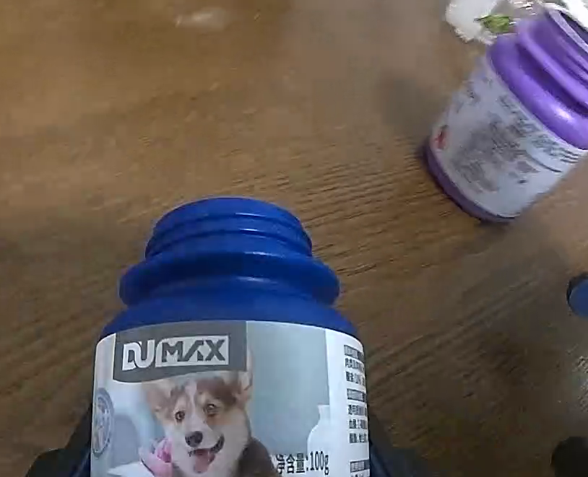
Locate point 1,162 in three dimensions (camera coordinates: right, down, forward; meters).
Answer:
(-0.116, -0.035, 0.151)

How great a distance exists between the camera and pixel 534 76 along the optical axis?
149mm

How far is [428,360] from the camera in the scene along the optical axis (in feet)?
0.516

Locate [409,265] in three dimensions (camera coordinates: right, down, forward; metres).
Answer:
(0.047, 0.010, 0.176)

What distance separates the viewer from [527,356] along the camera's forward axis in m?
0.172

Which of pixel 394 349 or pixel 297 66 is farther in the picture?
pixel 297 66

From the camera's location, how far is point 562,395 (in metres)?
0.168

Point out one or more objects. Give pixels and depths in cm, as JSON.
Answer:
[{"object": "blue open-mouthed bottle", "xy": [232, 457], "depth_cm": 6.6}]

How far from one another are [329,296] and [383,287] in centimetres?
7.3

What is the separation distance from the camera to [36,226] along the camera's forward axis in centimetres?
14.1

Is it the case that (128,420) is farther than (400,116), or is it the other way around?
(400,116)

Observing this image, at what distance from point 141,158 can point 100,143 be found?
19 mm

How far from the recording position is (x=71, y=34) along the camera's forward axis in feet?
0.655

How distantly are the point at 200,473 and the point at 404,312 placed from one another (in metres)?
0.116

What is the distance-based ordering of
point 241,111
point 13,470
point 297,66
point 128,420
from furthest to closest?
point 297,66
point 241,111
point 13,470
point 128,420

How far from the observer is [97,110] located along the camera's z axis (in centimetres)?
17.5

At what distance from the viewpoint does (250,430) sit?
0.225 ft

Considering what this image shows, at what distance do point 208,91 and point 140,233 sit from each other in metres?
0.082
